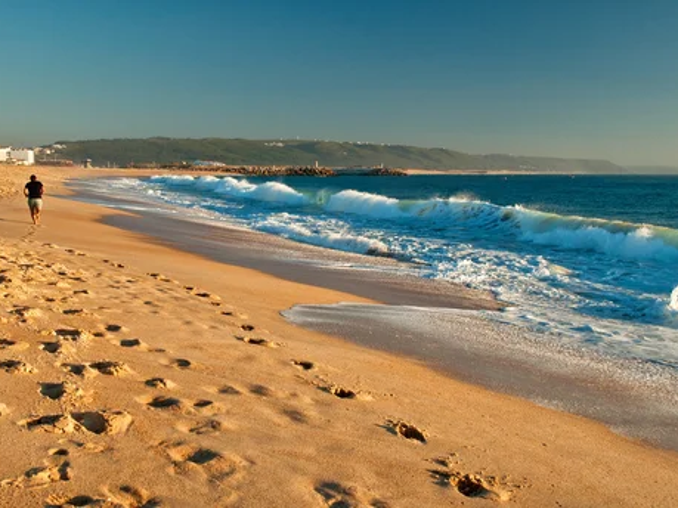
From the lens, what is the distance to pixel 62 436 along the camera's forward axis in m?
3.14

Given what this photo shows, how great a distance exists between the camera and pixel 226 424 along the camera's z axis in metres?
3.62

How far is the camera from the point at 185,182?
7540cm

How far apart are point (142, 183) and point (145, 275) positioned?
2315 inches

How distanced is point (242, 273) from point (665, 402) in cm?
719

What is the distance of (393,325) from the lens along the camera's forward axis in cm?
750

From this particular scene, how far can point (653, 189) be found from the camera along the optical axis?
80.2m

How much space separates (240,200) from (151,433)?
3972cm

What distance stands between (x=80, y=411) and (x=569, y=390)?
4.22 meters

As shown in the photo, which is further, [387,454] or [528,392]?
[528,392]

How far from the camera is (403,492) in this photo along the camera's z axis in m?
3.13

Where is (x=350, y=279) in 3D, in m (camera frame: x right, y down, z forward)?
(0.22, 0.49, 11.05)

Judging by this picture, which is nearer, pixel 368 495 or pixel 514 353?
pixel 368 495

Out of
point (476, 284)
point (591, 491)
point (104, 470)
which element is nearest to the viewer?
point (104, 470)

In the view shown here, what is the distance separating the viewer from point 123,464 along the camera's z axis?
2977mm

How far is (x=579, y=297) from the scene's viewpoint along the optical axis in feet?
33.1

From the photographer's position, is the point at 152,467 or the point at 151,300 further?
the point at 151,300

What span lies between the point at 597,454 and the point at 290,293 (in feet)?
19.0

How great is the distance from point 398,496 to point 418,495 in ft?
0.39

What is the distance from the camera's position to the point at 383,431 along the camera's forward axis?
3.87 meters

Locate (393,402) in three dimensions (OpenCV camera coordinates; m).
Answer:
(0.42, 1.14, 4.53)

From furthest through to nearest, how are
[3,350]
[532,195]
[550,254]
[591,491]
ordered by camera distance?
1. [532,195]
2. [550,254]
3. [3,350]
4. [591,491]

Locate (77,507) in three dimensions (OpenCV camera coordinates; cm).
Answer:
(-116, 112, 258)
